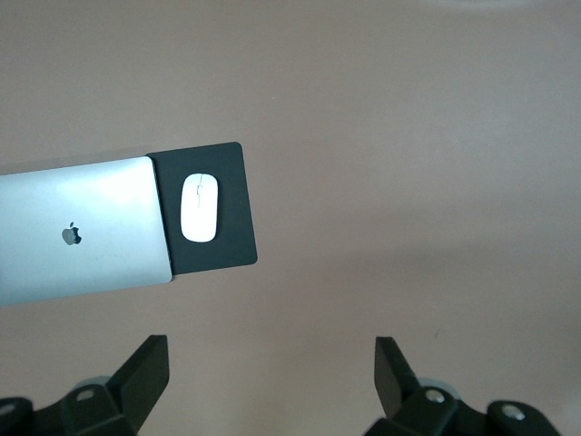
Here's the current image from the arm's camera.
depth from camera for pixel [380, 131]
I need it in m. The depth is 0.595 m.
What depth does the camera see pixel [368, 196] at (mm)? Pixel [368, 196] sits about 605 mm away.
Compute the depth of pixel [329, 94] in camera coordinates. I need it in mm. It's roughly 584 mm from the lens.
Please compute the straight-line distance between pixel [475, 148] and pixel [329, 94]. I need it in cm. Around 27.1 cm, point to point.
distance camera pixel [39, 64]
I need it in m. Approximately 0.555 m.
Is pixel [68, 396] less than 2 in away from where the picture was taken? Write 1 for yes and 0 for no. 0
